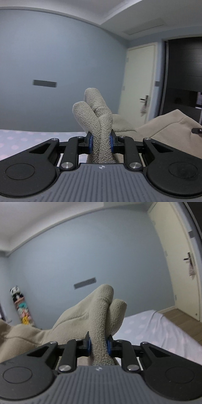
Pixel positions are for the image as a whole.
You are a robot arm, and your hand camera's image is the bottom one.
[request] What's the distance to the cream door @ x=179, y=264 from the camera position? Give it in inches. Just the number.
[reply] 65.9
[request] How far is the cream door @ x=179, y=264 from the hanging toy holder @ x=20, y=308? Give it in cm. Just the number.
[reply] 324.2
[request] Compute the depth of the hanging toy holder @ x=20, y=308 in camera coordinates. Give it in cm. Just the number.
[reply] 202.4
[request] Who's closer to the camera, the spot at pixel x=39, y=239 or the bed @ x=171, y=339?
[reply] bed @ x=171, y=339
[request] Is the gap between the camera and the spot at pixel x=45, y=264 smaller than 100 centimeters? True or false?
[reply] false
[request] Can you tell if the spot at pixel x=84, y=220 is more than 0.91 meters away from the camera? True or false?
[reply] true
